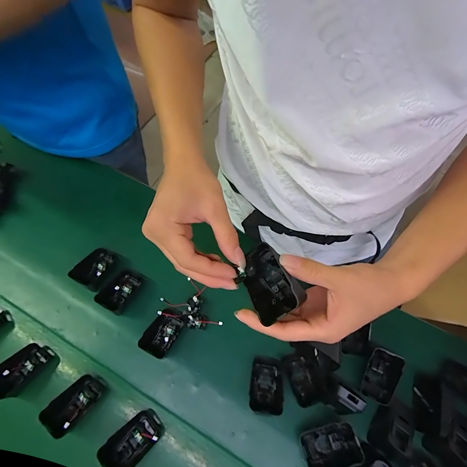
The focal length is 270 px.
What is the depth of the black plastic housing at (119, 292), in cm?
43.6
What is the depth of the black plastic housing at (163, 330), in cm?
41.1
